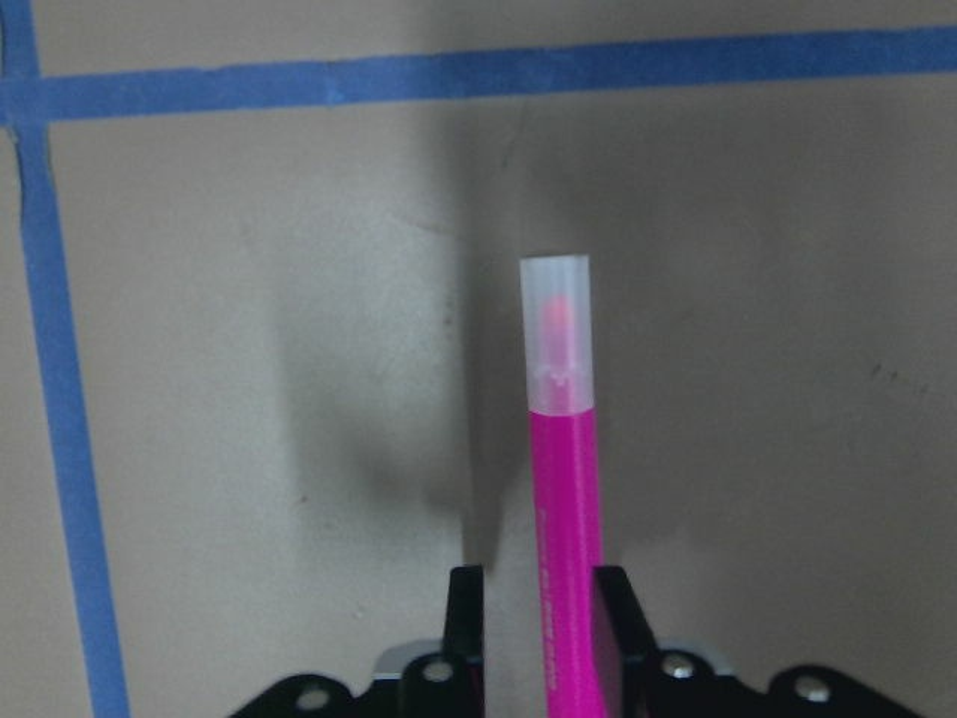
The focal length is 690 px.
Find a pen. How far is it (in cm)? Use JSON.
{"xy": [557, 302], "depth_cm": 16.1}
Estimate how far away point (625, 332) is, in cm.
16.8
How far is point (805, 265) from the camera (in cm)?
16.5
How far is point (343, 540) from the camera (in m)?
0.177
